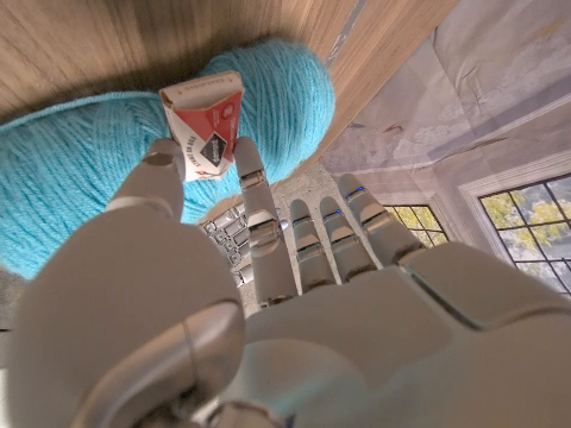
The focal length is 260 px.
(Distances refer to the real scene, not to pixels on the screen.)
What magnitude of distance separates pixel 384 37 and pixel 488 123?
0.24m

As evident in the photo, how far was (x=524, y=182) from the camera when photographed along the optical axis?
0.45 metres

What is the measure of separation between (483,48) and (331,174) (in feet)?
1.79

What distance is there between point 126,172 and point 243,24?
141 mm

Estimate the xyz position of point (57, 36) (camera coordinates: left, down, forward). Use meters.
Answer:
(0.124, -0.089, 0.144)

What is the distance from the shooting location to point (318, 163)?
0.98 meters

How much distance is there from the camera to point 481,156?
0.49m

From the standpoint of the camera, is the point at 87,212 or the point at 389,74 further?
the point at 389,74

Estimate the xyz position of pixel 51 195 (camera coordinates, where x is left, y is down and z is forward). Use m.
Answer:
(0.137, -0.010, 0.152)

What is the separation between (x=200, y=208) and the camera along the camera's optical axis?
0.21 m

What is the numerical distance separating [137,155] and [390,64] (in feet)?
1.63

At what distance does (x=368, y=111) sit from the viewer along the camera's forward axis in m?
0.67

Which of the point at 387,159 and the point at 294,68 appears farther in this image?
the point at 387,159

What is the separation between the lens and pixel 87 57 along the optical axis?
6.41 inches

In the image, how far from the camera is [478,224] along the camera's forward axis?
555 mm

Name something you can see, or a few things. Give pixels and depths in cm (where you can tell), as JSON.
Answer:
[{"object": "wooden table", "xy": [26, 49], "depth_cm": 14.0}, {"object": "matchbox", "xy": [206, 123]}]

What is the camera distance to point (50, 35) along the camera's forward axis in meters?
0.14

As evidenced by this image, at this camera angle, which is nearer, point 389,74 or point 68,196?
point 68,196
